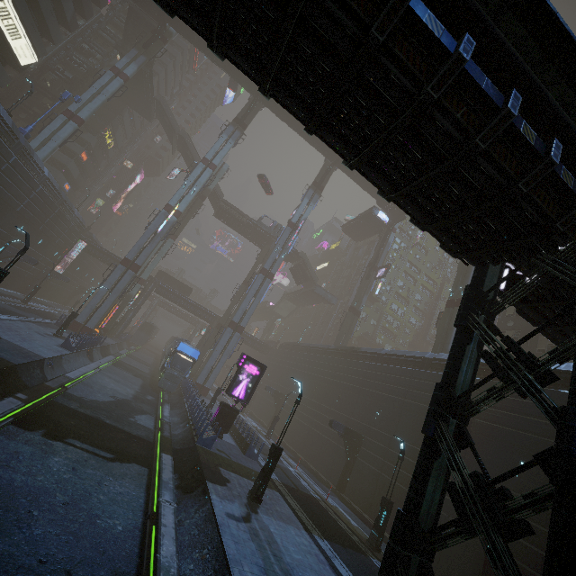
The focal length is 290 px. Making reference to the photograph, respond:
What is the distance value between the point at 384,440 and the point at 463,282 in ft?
64.2

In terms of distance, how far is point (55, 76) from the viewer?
152 ft

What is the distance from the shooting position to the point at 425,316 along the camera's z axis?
69.4 meters

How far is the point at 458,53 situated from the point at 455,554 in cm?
2295

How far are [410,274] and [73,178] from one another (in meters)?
73.7

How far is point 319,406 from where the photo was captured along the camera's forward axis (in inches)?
1362

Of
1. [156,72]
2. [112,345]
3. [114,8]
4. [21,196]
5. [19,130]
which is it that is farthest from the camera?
[156,72]

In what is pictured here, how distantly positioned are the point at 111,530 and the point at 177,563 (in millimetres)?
2613

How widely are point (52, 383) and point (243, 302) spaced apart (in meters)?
26.1

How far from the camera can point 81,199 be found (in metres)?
62.8

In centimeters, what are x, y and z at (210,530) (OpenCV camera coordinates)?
(-264, 822, 977)

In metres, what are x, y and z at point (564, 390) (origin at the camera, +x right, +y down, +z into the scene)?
(15.68, 5.79, 16.31)

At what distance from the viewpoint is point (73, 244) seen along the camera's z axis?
46.8 m

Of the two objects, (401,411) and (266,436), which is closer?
(401,411)

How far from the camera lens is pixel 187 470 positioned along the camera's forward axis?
565 inches

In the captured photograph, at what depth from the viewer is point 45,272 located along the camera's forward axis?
140 feet

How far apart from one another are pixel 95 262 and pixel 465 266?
67.0 m

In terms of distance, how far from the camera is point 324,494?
69.2 feet

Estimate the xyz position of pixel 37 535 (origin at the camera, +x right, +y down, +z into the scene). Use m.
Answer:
(-6.33, 6.24, 7.28)

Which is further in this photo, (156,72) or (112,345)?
(156,72)

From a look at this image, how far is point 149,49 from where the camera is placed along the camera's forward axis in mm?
40469

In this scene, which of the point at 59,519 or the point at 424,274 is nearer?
the point at 59,519

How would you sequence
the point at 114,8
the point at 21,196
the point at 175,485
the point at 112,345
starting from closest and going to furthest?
the point at 175,485 < the point at 21,196 < the point at 112,345 < the point at 114,8
